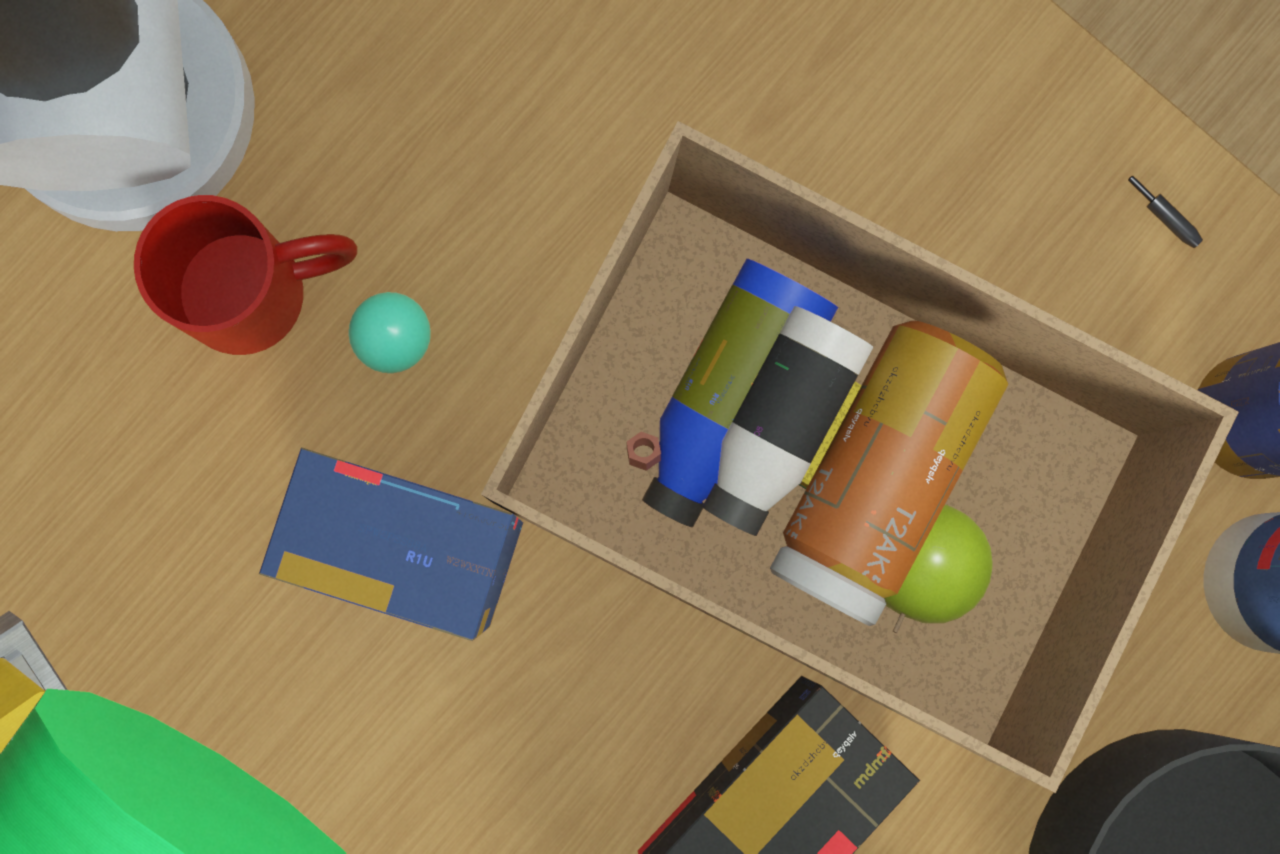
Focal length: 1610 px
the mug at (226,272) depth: 866 millimeters.
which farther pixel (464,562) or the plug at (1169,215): The plug at (1169,215).
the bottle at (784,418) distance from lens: 757 millimeters.
